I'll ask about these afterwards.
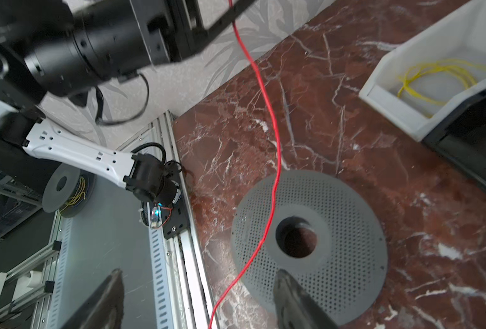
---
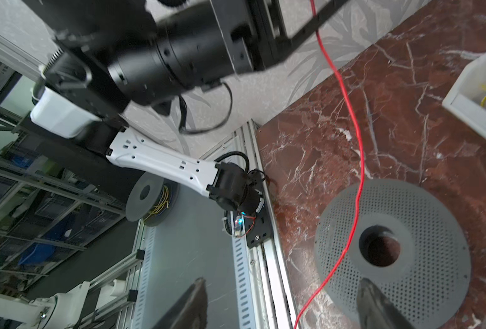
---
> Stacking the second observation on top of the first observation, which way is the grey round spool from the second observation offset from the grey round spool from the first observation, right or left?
Right
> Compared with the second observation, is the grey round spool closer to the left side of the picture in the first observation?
Yes
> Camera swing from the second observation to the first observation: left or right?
Right
